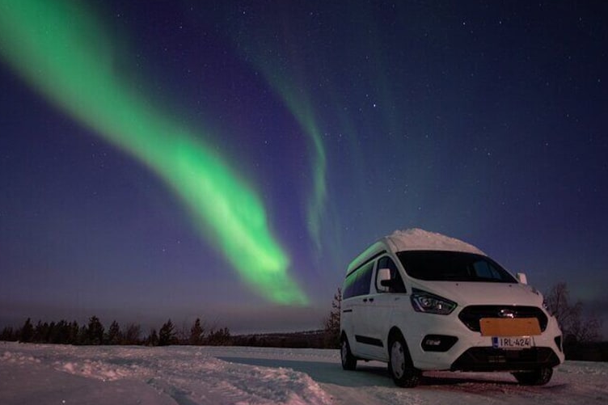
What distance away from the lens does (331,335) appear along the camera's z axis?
1331 inches

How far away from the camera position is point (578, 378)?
705cm

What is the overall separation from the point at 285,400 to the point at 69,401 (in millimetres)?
1736

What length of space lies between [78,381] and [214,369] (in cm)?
321

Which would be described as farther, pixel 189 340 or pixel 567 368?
pixel 189 340

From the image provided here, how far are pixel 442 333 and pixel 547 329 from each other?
1525 mm

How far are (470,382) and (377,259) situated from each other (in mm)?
2510

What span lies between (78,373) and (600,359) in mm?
18439

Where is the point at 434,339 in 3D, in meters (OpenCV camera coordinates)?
(1.70, 1.80, 5.63)

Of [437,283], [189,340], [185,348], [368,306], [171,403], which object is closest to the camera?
[171,403]

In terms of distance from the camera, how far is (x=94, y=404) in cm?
315

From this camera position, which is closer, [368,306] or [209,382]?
[209,382]

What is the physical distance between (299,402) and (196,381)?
1.85 m

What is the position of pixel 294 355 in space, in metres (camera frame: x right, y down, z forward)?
(-0.28, 4.75, 13.45)

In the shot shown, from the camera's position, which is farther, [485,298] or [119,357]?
[119,357]

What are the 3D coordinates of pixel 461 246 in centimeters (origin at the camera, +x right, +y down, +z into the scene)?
(287, 81, 787)

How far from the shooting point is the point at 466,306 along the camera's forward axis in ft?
18.4

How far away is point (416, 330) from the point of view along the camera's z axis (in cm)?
585

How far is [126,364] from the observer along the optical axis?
784cm

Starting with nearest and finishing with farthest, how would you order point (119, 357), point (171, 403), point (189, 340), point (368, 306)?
point (171, 403) < point (368, 306) < point (119, 357) < point (189, 340)

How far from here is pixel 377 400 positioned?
4.93 metres

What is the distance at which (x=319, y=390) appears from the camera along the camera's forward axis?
4865 mm

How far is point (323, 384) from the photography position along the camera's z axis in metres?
6.22
